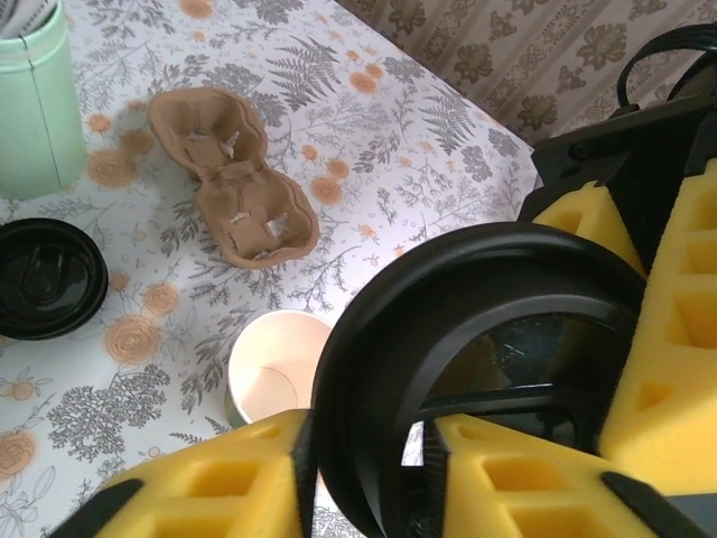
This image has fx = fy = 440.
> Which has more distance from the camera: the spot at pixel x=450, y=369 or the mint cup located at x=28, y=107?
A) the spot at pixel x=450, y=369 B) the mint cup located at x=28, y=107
B
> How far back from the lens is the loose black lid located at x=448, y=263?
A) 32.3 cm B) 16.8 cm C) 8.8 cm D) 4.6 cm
C
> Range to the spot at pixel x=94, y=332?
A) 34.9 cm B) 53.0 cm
A
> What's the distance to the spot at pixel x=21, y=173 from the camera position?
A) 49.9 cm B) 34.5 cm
B
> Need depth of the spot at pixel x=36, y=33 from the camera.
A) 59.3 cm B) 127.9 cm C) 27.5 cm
C
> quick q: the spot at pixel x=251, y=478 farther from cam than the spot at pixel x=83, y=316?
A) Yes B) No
B
